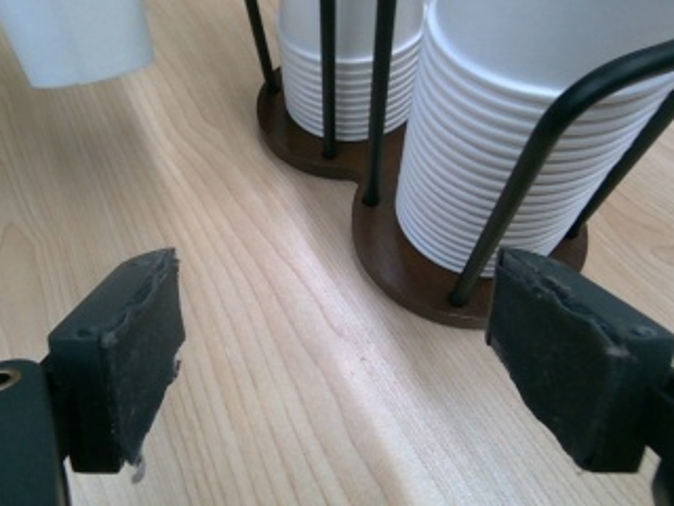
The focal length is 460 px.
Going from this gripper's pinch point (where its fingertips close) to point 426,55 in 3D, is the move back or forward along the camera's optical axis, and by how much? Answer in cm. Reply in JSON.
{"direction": "forward", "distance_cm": 3.7}

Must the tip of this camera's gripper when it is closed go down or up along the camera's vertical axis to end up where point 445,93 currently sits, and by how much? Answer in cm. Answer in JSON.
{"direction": "up", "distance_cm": 5.6}

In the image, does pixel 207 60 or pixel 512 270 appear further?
pixel 207 60

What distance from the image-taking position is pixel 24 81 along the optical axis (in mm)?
307

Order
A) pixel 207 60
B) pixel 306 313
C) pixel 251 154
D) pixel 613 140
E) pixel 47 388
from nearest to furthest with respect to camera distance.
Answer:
1. pixel 47 388
2. pixel 613 140
3. pixel 306 313
4. pixel 251 154
5. pixel 207 60

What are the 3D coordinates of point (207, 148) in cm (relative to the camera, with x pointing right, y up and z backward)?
(-7.7, 6.2, -26.6)

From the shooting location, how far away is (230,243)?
23.0 centimetres

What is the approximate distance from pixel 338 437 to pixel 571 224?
0.417 ft

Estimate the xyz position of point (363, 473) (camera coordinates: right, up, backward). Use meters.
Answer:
(0.010, -0.083, -0.174)

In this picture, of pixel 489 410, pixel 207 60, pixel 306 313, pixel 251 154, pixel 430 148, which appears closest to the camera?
pixel 430 148

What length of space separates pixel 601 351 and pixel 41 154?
1.003ft

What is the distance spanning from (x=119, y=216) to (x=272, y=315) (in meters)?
0.107

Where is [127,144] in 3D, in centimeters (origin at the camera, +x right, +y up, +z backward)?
(-12.8, 6.7, -27.0)

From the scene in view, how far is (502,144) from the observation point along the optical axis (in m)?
0.143

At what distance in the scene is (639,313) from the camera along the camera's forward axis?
0.075 meters

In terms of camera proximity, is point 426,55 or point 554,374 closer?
point 554,374

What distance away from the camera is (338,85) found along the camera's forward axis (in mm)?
218

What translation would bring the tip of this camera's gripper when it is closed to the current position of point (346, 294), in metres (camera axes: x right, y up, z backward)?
(0.005, -0.013, -0.102)

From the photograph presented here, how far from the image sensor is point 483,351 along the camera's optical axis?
0.654ft

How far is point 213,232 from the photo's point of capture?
0.234 metres

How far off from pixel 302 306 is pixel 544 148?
12.8 cm

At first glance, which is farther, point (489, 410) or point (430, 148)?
point (489, 410)

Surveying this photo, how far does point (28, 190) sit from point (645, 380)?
29.4 centimetres

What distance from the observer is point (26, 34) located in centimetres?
16.6

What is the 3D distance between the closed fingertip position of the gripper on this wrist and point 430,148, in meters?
0.077

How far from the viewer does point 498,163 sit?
14.9cm

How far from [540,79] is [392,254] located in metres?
0.103
